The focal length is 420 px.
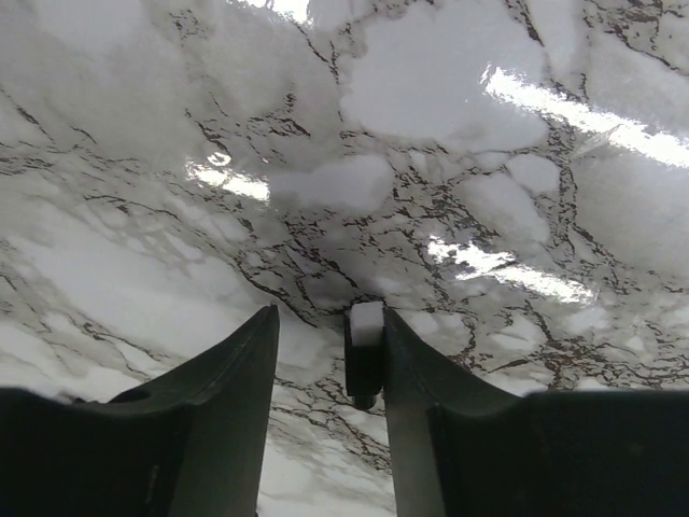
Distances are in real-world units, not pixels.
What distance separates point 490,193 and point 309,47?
0.067 metres

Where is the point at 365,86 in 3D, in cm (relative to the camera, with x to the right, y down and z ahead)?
(0.5, -4.9, 11.6)

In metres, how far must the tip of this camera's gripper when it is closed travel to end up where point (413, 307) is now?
0.030

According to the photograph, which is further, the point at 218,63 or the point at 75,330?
the point at 75,330

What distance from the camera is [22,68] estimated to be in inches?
4.61

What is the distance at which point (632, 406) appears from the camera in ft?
0.107

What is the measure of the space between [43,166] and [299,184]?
0.265 ft

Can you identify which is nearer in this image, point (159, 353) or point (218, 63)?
point (218, 63)

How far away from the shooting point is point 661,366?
16.0cm

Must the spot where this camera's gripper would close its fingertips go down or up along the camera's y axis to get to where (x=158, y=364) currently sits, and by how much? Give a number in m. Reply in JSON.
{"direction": "down", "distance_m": 0.022}

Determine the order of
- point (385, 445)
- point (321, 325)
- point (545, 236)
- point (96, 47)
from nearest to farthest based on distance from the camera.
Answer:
point (96, 47) < point (545, 236) < point (321, 325) < point (385, 445)

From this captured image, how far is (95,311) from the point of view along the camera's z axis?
0.516ft

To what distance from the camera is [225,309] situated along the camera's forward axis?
155 mm

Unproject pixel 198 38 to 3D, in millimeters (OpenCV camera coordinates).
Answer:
(-40, -60, 112)

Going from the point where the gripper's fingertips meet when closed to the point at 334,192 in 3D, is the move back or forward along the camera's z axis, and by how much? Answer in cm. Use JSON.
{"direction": "back", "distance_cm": 1.8}

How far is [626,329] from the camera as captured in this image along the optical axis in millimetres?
152

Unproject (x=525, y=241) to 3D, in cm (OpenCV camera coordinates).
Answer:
(5.8, -0.7, 13.7)

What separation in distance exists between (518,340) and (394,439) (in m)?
0.071

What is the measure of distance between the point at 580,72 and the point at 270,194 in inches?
3.70

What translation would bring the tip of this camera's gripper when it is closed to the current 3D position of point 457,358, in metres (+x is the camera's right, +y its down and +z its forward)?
(0.048, 0.018, 0.012)

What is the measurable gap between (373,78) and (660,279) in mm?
117

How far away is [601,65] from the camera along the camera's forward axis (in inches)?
4.38

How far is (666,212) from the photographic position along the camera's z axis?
0.130 m

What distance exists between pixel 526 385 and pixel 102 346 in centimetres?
16.9

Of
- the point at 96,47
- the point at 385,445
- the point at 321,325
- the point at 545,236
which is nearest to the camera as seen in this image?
the point at 96,47

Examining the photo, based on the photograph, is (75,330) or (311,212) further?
(75,330)

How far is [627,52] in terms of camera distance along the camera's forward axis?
4.32 inches
